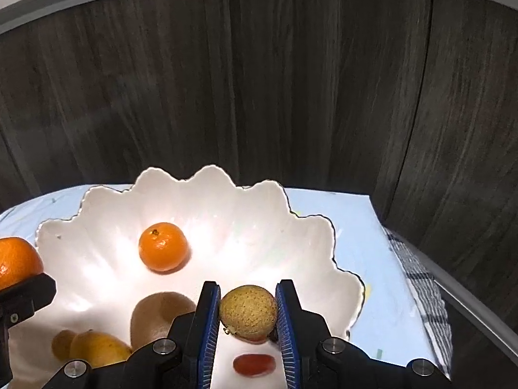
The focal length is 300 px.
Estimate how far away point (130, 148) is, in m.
0.517
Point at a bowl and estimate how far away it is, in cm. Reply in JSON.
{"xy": [246, 236], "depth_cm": 27.3}
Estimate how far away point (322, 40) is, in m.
0.329
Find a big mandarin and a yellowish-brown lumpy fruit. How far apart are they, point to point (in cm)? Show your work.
Big mandarin: at (163, 245), depth ≈ 25.6 cm
Yellowish-brown lumpy fruit: at (249, 309), depth ≈ 10.3 cm
Difference in the image plane ≈ 7.5 cm
Depth difference = 25.6 - 10.3 = 15.3 cm
Distance = √(difference in the image plane² + depth difference²) = √(7.5² + 15.3²) = 17.0 cm
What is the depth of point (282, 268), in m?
0.250
